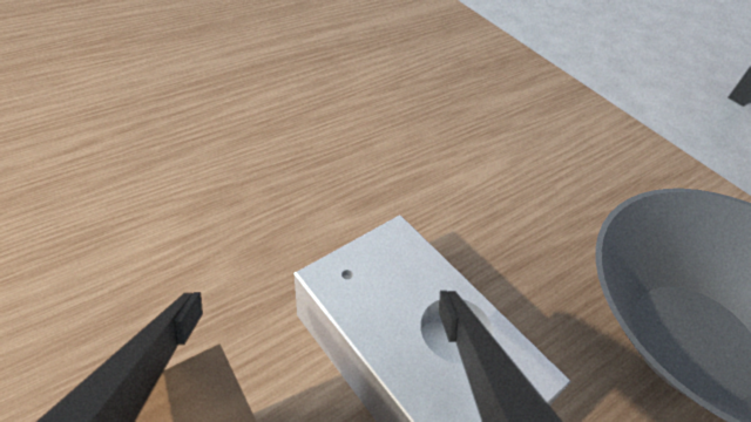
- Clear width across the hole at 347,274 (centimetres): 0.5
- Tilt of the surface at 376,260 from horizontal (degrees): 0
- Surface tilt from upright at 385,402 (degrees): 0
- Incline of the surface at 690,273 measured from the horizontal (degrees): 51
